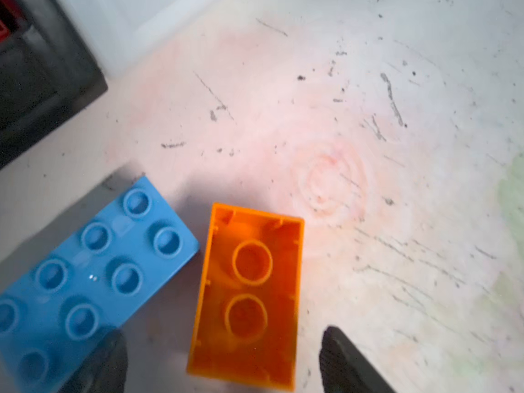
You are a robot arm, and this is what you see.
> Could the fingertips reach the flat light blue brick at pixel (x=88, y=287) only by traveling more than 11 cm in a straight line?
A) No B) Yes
A) No
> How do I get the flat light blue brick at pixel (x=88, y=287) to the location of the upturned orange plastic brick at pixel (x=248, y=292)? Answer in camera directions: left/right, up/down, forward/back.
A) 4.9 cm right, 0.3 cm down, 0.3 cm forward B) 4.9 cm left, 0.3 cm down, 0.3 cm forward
A) 4.9 cm right, 0.3 cm down, 0.3 cm forward
